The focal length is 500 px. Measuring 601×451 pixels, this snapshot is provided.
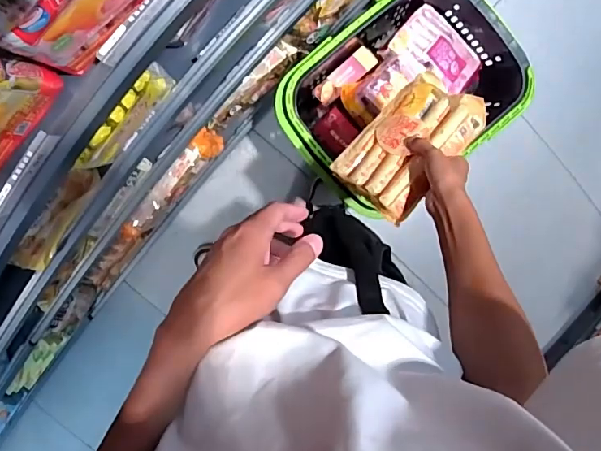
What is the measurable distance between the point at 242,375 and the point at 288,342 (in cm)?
4.1

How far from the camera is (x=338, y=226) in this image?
2.088 ft

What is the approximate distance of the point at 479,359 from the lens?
0.425 meters

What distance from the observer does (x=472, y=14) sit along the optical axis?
3.277 feet

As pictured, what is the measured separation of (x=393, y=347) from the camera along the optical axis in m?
0.366

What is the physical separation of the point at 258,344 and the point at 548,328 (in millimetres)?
1604

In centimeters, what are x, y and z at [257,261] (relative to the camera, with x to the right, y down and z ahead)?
(-3.1, 2.6, 36.1)

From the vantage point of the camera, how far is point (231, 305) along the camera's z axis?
0.340 m

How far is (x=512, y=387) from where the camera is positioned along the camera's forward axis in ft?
1.301

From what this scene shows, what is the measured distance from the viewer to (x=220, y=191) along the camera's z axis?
4.748 ft

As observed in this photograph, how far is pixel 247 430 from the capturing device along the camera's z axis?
307mm

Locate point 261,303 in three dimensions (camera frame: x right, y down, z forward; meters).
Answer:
(-0.027, 0.055, 0.352)

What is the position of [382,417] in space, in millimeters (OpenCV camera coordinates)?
(50, 112, 277)

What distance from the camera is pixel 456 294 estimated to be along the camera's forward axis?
19.50 inches
